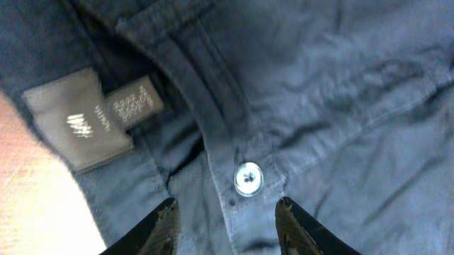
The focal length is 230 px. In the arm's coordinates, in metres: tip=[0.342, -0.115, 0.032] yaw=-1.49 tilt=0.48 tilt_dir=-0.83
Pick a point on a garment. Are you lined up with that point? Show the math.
Garment: pixel (341, 128)
Going straight down, the gripper lands at: (201, 177)
Offset right in the picture ≈ 0.093 m
Offset up in the picture ≈ 0.025 m
Picture right, in the arm's axes = (cos(yaw), sin(yaw)) = (cos(-1.49), sin(-1.49)) = (0.081, -0.997)
Picture up, in the arm's axes = (-sin(yaw), cos(yaw)) = (0.997, 0.081)
Move = offset right × picture right + offset up × picture up = 0.093 × (0.081, -0.997) + 0.025 × (0.997, 0.081) = (0.032, -0.091) m
New position = tip + move = (0.342, -0.115) + (0.032, -0.091) = (0.374, -0.206) m
Distance to move = √(0.032² + (-0.091)²) = 0.096 m
Lined up (within 0.02 m)? 0.096 ≥ 0.02, so no
